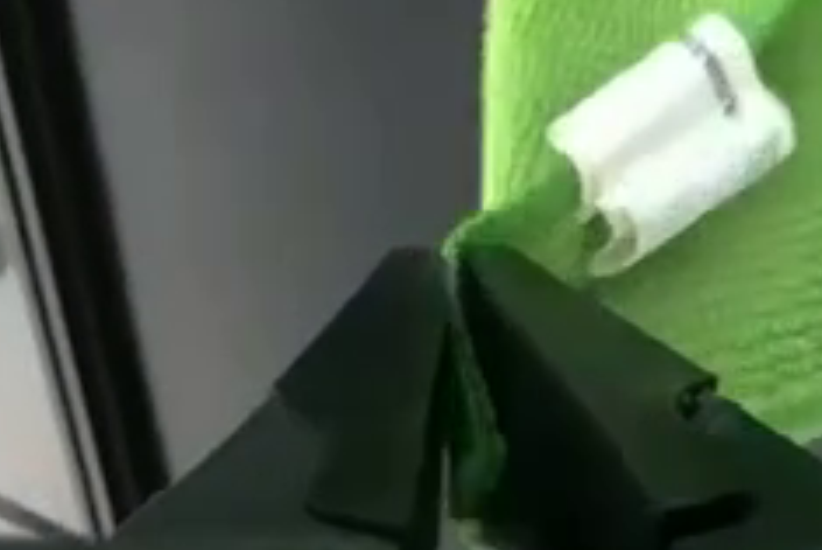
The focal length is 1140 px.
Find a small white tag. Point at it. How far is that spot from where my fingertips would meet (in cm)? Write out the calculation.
Where the fingertips would meet: pixel (457, 320), depth: about 11.0 cm
Small white tag: pixel (666, 141), depth: about 11.3 cm
Forward = object depth - fingertip depth = 11.3 - 11.0 = 0.3 cm
Right of the fingertips: about 2.1 cm
Down from the fingertips: about -1.7 cm
Total distance = sqrt(forward^2 + right^2 + down^2) = sqrt(0.3^2 + 2.1^2 + (-1.7)^2) = 2.7 cm
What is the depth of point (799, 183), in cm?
12.8
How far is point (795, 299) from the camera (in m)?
0.126
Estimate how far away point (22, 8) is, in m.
0.341
